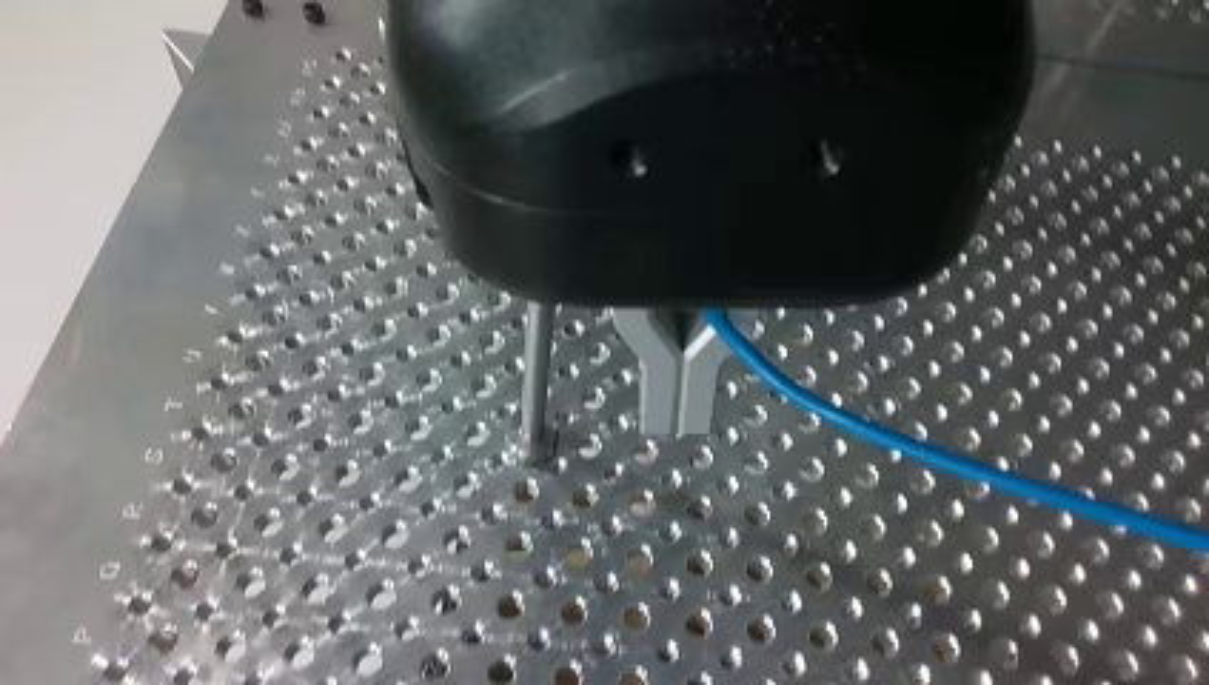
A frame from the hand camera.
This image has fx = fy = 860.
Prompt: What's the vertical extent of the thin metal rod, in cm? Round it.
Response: 8 cm

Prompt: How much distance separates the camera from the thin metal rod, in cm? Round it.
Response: 24 cm

